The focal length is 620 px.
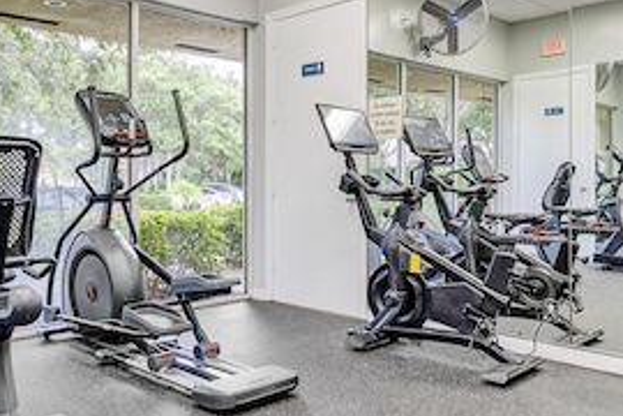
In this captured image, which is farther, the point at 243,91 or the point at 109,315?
the point at 243,91

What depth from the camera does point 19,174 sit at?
2.60 metres

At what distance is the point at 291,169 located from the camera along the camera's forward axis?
555cm

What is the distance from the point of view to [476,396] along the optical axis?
334 centimetres

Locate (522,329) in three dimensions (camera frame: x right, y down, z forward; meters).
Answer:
(1.41, 0.82, 4.51)

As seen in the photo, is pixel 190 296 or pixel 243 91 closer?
pixel 190 296

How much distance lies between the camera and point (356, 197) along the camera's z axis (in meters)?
4.27

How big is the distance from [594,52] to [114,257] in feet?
11.0

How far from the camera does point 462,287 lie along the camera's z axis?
3807 mm

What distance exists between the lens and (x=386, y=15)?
5.04 meters

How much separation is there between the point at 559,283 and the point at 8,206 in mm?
3053

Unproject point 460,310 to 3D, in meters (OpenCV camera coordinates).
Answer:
(0.85, 0.60, 3.84)

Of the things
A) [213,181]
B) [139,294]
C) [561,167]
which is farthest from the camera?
[213,181]

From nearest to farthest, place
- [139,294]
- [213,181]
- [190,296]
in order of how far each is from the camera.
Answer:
[190,296], [139,294], [213,181]

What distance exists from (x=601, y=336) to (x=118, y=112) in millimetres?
3333

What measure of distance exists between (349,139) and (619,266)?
2150mm

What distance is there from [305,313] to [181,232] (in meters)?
1.32

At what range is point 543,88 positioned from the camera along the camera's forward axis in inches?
177

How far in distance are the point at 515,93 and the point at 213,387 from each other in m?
3.06

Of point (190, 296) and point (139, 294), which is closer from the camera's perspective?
point (190, 296)

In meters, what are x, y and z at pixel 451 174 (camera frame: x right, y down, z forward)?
(0.97, -0.25, 4.63)

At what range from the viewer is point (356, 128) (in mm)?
4369

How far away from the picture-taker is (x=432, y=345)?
429cm
